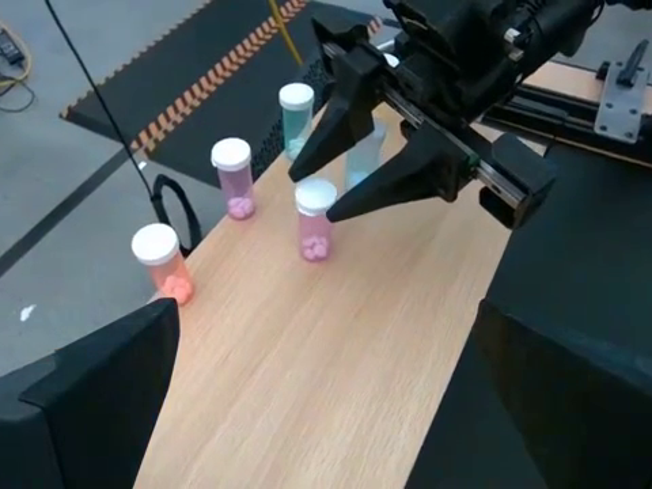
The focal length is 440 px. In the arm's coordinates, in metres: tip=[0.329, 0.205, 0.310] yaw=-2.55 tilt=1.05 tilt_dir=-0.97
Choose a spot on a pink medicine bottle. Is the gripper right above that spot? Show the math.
Pink medicine bottle: at (154, 242)
Where the gripper would land: (315, 479)
Gap right in the picture ≈ -0.089 m
Gap up in the picture ≈ 0.112 m
Picture right, in the arm's axes = (cos(yaw), sin(yaw)) = (cos(-2.55), sin(-2.55)) = (-0.830, -0.558)
Picture up, in the arm's axes = (-sin(yaw), cos(yaw)) = (0.558, -0.830)
Move = gap right · picture right + gap up · picture up = -0.089 · (-0.830, -0.558) + 0.112 · (0.558, -0.830) = (0.136, -0.043) m
Target = tip + move = (0.329, 0.205) + (0.136, -0.043) = (0.465, 0.162) m
Distance to move = √(0.136² + (-0.043)²) = 0.143 m
Lined up (within 0.02 m)? 0.143 ≥ 0.02, so no
